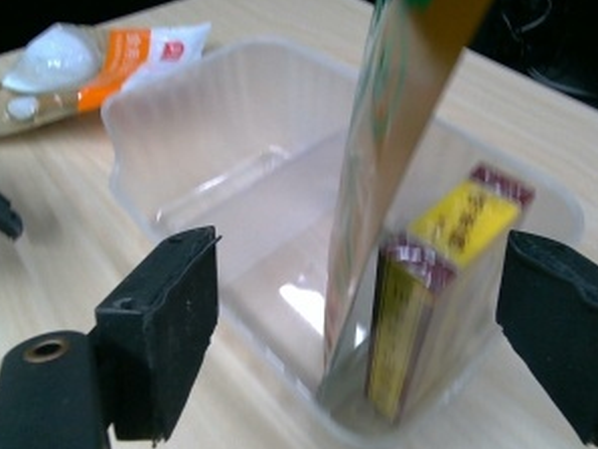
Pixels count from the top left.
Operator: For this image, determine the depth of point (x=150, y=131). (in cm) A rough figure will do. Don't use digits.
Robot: Twenty-eight centimetres
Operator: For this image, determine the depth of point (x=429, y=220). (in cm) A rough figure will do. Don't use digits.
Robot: Fourteen centimetres
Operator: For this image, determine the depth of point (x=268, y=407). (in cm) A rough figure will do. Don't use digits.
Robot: Twenty-three centimetres
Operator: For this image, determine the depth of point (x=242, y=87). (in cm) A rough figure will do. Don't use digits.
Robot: Thirty-one centimetres
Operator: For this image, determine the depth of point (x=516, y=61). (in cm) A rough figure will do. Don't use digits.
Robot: One hundred fifty centimetres
